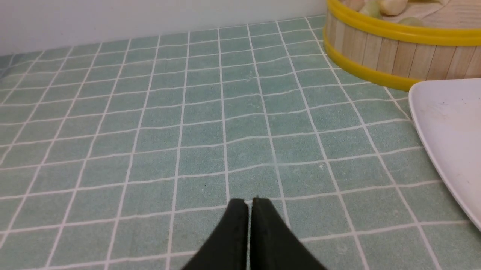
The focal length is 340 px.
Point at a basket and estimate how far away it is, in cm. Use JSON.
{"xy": [398, 55], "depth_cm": 36.4}
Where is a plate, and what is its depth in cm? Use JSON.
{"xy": [445, 100], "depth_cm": 34.4}
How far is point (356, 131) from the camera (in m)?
0.341
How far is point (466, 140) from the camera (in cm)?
30.7
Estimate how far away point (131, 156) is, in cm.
34.5
